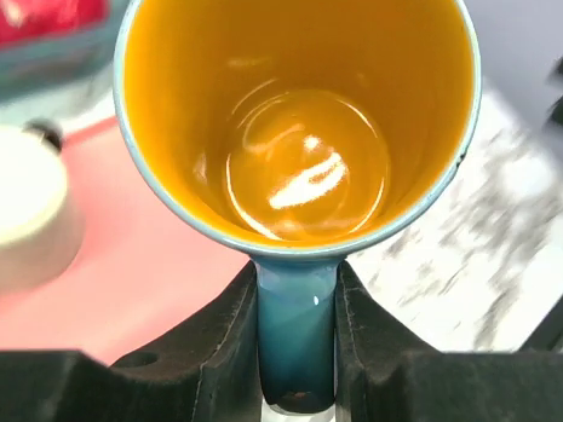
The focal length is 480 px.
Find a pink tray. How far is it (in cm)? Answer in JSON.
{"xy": [144, 271], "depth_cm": 38.0}
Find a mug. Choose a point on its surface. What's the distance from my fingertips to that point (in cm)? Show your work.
Where the fingertips would meet: pixel (301, 271), depth ~ 14.9 cm
Mug: pixel (298, 55), depth ~ 15.2 cm
Forward = object depth - fingertip depth = 15.2 - 14.9 = 0.3 cm
Right of the fingertips ~ -0.1 cm
Down from the fingertips ~ -6.9 cm
Distance = sqrt(forward**2 + right**2 + down**2) = sqrt(0.3**2 + (-0.1)**2 + (-6.9)**2) = 6.9 cm
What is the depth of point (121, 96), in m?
0.103
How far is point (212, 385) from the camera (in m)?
0.064
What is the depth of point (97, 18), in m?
0.390
